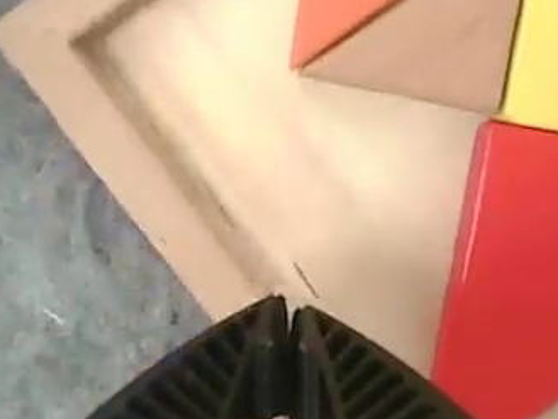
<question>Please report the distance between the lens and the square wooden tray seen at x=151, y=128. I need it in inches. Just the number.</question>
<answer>5.6</answer>
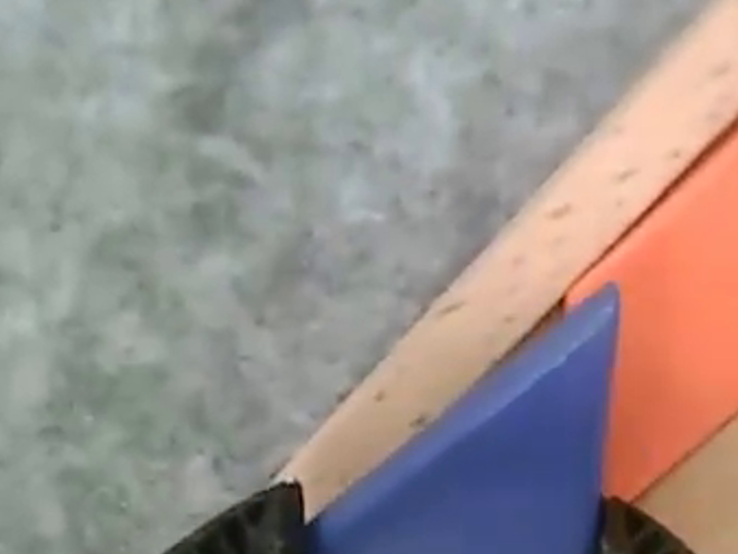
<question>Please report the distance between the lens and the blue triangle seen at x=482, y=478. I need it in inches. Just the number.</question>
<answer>4.5</answer>
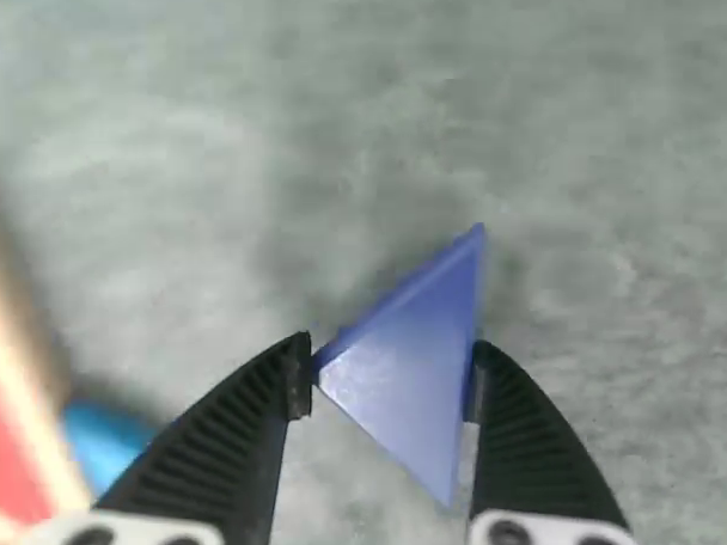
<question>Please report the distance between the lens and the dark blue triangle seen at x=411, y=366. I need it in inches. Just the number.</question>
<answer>4.7</answer>
